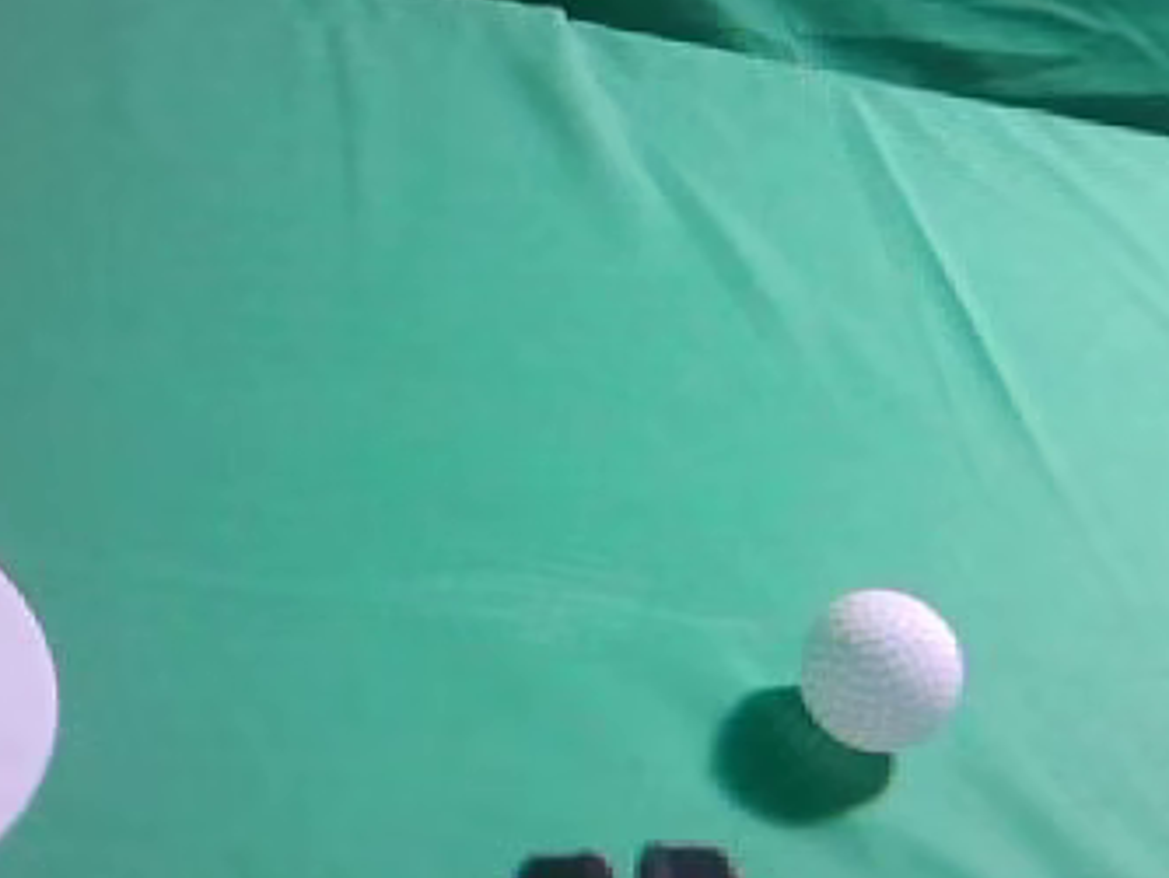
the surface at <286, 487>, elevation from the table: 0 millimetres.
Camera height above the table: 289 millimetres.
